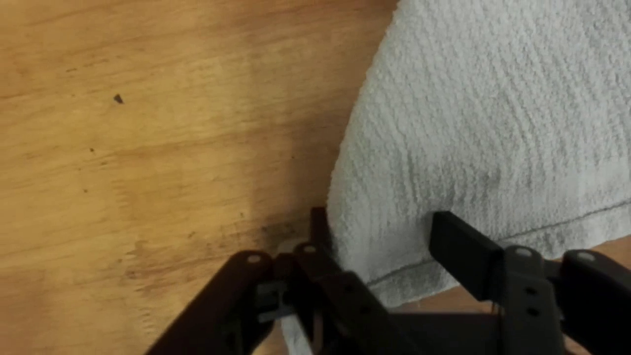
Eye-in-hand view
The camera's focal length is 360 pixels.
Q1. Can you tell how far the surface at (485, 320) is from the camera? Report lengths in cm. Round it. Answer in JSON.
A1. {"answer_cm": 9}

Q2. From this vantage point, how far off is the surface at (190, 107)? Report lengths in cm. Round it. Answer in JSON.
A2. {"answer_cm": 16}

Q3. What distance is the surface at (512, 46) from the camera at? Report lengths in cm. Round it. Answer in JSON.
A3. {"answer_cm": 15}

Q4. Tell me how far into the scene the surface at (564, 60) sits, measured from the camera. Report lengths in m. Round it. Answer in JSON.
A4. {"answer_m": 0.15}

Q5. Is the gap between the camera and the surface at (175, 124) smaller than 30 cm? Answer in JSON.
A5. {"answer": true}

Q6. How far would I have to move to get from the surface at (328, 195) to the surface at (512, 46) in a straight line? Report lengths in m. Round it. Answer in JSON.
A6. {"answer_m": 0.10}

